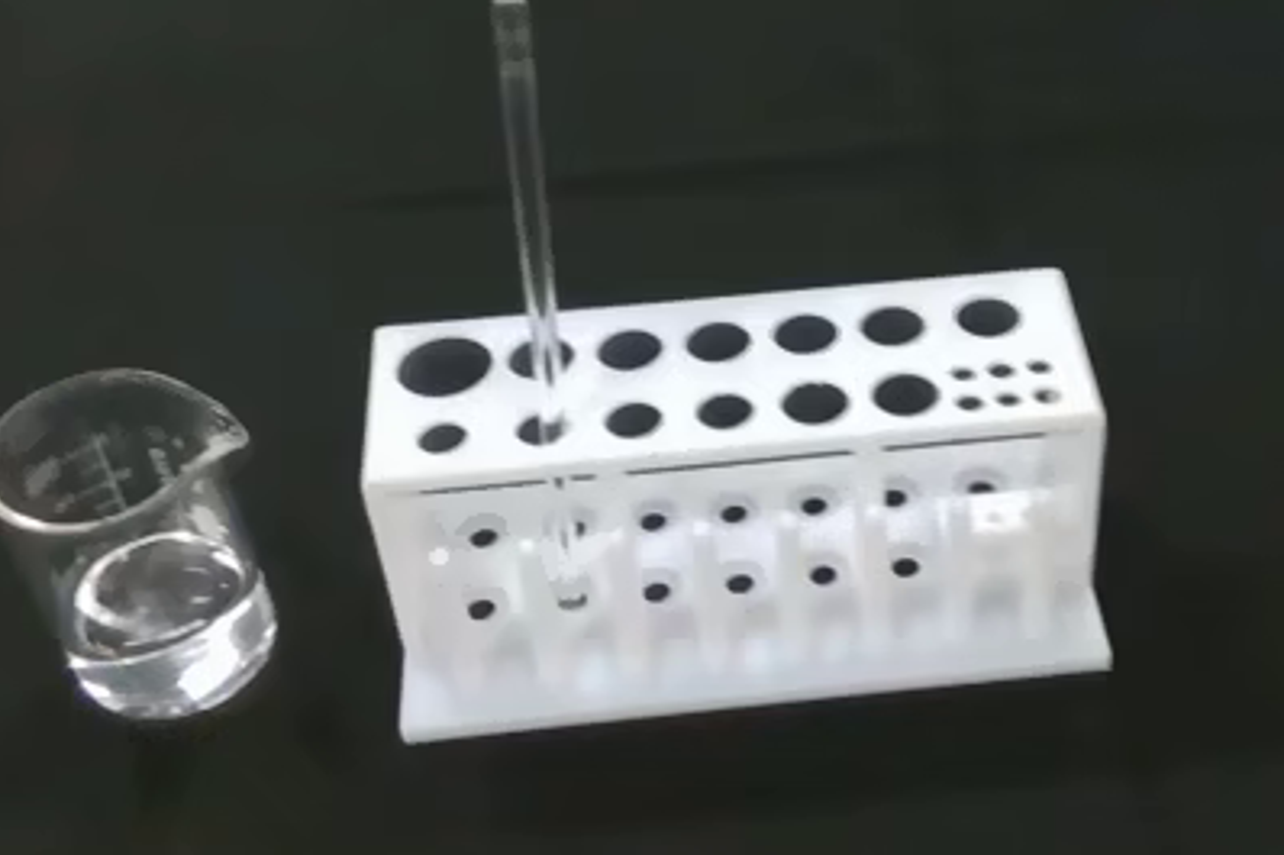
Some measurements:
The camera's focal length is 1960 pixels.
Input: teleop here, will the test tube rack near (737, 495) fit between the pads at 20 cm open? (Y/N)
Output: Y.
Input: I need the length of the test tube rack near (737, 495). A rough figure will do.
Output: 23 cm.
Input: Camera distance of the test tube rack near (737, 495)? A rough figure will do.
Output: 62 cm.
